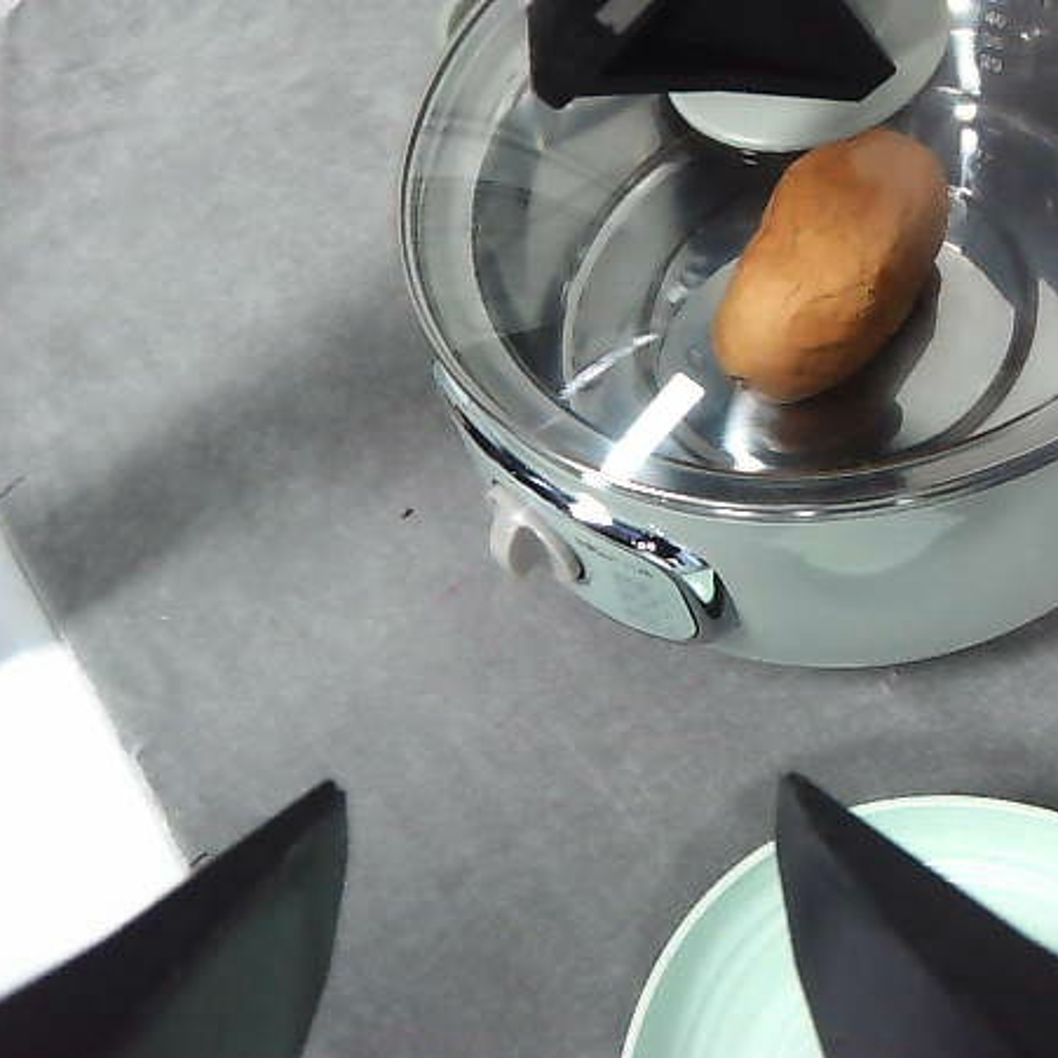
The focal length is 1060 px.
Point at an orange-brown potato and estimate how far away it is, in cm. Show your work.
Pixel: (831, 261)
Endpoints: (769, 400), (902, 134)
Size in pixels = sqrt((902 - 769)^2 + (400 - 134)^2) = 297 px
True size ≈ 8.9 cm
Depth = focal length * true size / size in pixels = 1060 * 8.9 / 297 = 31.8 cm
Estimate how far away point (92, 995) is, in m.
0.079
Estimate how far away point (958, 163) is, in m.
0.376
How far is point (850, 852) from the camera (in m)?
0.105
